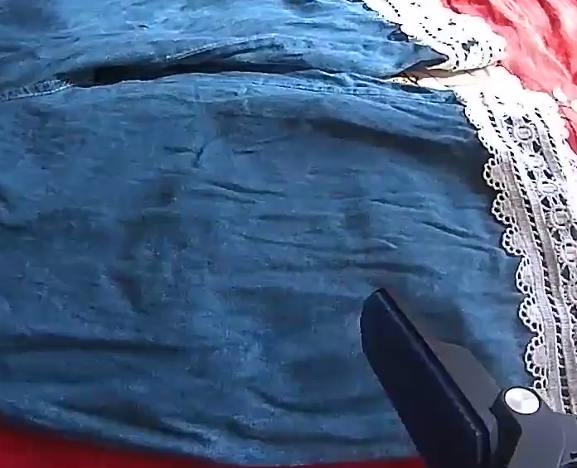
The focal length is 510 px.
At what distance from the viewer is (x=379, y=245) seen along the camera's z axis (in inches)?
8.67

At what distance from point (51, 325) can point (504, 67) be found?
32.3 cm

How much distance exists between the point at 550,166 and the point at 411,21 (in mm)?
152

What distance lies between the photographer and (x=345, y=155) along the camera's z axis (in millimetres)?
255

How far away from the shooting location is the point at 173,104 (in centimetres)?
26.0

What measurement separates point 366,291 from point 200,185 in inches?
3.54

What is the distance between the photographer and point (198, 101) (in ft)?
0.860

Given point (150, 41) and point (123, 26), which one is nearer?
point (150, 41)

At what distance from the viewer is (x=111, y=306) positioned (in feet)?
0.625

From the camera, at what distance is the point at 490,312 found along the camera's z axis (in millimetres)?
206

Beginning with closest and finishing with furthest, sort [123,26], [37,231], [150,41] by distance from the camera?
[37,231] → [150,41] → [123,26]

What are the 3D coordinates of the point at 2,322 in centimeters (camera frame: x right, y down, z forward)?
(-11.1, 3.9, 17.9)

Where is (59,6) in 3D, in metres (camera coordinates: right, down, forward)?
(-0.169, -0.173, 0.329)

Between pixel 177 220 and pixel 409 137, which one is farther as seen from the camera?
pixel 409 137

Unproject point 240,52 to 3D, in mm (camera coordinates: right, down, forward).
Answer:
(-25, -103, 276)

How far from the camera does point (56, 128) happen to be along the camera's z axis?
0.243 meters

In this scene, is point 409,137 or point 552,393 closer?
point 552,393

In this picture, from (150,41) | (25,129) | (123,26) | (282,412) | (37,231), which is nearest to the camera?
(282,412)

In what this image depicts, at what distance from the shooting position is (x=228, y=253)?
21.0 centimetres

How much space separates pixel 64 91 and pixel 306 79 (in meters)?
0.141

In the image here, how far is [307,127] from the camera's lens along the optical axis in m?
0.260

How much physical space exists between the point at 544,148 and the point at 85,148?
250 millimetres

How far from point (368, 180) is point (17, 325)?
17.1cm
